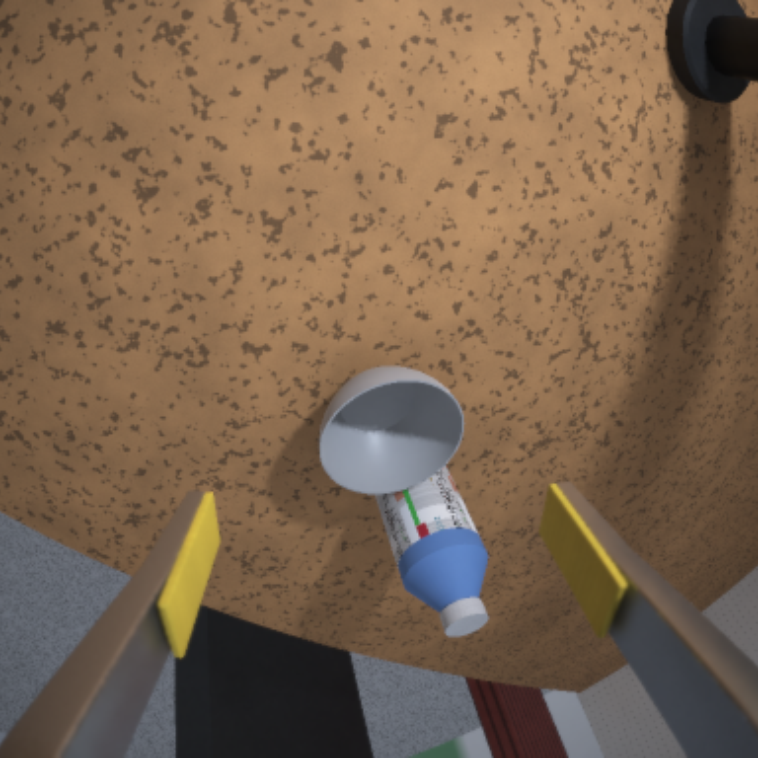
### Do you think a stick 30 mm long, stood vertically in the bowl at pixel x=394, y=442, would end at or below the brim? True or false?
True

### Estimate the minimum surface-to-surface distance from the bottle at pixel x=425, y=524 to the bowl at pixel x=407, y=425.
6 mm

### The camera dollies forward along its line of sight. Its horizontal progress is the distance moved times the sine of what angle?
37 deg

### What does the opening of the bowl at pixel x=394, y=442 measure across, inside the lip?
95 mm

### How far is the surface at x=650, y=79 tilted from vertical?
90 deg

